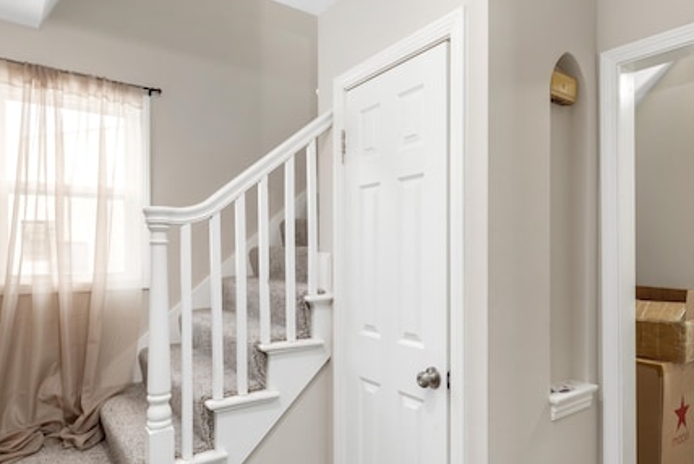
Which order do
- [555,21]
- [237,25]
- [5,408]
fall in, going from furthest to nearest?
[237,25]
[5,408]
[555,21]

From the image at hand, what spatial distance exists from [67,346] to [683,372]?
3270 mm

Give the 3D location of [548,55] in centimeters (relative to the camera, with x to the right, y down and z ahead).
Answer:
(73, -63, 165)

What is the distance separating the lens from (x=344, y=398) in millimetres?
2037

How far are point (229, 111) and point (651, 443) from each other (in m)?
3.20

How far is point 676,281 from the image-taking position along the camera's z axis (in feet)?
8.22

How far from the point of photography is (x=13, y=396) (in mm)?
2463

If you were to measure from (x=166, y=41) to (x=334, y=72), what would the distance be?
1.46m

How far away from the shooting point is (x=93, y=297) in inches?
103

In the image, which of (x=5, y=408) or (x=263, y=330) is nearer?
(x=263, y=330)

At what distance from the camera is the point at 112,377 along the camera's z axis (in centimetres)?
269

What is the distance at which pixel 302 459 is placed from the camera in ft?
6.68

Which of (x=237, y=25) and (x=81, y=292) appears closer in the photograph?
(x=81, y=292)

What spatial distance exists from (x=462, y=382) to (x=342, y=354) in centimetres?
71

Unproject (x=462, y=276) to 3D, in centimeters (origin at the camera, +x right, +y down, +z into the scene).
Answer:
(39, 15, 150)

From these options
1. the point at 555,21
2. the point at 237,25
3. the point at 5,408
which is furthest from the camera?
the point at 237,25

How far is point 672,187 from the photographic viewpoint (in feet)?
8.37

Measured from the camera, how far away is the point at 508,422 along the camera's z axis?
1460 mm

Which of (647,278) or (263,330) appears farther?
(647,278)

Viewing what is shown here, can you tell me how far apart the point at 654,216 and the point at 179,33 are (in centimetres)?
315

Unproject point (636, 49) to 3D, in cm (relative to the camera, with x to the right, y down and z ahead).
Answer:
(110, -69, 173)

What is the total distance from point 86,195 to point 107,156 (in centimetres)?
25

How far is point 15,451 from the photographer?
7.64ft
